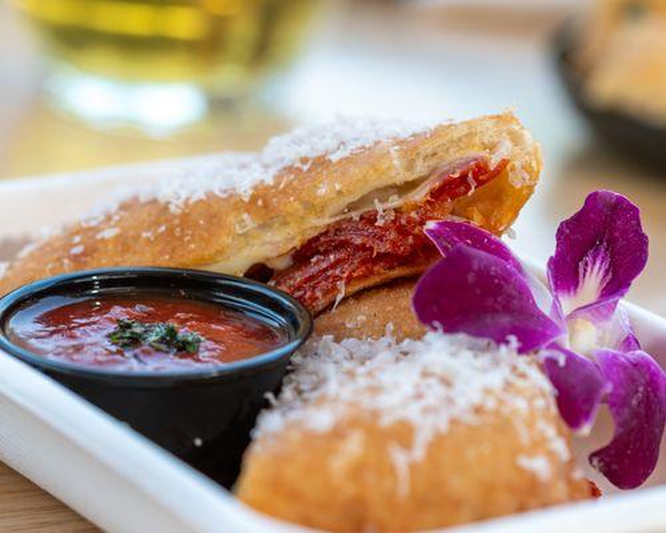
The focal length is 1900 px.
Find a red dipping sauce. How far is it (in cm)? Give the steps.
Pixel: (103, 319)
Endpoints: (9, 327), (287, 340)
Size in the image = √((287 − 9)² + (340 − 327)²) = 278 px
True size ≈ 5.7 cm
Distance from the camera = focal length × true size ÷ size in the image = 1900 × 5.7 ÷ 278 = 39.0 cm
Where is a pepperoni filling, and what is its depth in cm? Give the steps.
Pixel: (377, 243)
Endpoints: (292, 293), (505, 165)
Size in the image = √((505 − 292)² + (293 − 165)²) = 249 px
True size ≈ 5.5 cm
Distance from the camera = focal length × true size ÷ size in the image = 1900 × 5.5 ÷ 249 = 42.0 cm
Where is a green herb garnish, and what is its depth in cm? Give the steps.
Pixel: (153, 336)
Endpoints: (111, 332), (201, 341)
Size in the image = √((201 − 111)² + (341 − 332)²) = 90 px
True size ≈ 1.8 cm
Distance from the camera = focal length × true size ÷ size in the image = 1900 × 1.8 ÷ 90 = 38.0 cm
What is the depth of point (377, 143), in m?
0.421
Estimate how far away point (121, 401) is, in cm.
36.3
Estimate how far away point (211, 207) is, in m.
0.430
